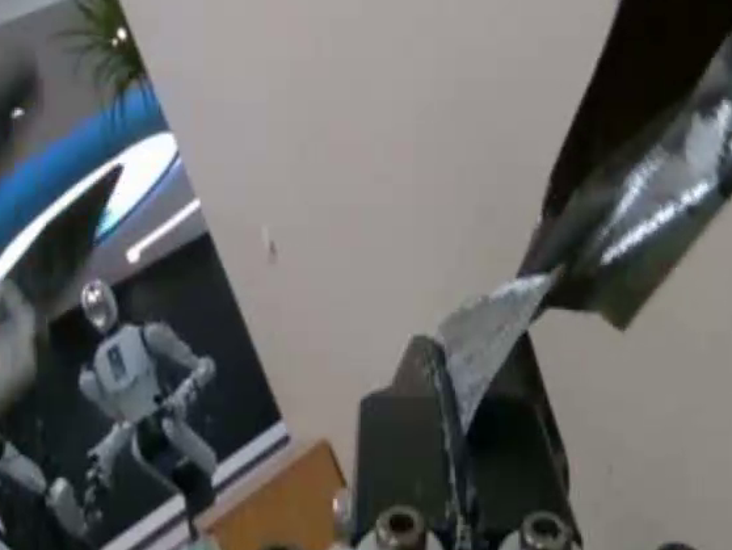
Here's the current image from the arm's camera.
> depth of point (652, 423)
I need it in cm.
Roughly 56.9 cm from the viewpoint.
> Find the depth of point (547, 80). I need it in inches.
I'd say 21.2 in.
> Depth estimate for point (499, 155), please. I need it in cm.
Looks like 62.9 cm.
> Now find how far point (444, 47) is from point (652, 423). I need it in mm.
About 339 mm apart.
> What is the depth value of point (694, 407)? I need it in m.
The depth is 0.520 m.
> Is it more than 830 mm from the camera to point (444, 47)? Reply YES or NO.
NO
